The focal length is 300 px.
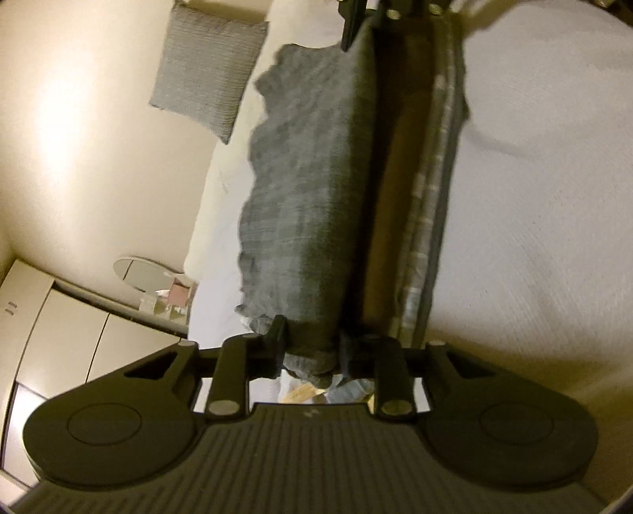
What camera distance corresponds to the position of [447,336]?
0.349ft

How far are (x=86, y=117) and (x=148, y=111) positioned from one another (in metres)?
0.356

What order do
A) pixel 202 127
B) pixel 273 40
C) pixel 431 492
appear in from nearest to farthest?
pixel 431 492
pixel 273 40
pixel 202 127

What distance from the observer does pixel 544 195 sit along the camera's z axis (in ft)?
0.248

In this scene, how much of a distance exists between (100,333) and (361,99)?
2.115 metres

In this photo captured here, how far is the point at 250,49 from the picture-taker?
0.642 metres

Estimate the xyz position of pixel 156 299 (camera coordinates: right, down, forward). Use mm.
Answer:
(-982, 273, 1592)

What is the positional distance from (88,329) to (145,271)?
0.723m

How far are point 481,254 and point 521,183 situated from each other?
3.2 cm

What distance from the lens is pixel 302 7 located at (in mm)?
527

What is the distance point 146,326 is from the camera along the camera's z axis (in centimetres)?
171.8

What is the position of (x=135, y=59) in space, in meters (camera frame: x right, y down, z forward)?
(-0.652, -0.706, 0.717)

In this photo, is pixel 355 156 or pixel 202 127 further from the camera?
pixel 202 127

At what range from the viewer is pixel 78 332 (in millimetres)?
1429

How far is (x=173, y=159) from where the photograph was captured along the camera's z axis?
1006mm

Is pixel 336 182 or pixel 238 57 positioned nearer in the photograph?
pixel 336 182

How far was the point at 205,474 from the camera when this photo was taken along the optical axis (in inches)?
1.55

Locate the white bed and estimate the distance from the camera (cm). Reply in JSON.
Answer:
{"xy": [534, 198], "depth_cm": 8.0}
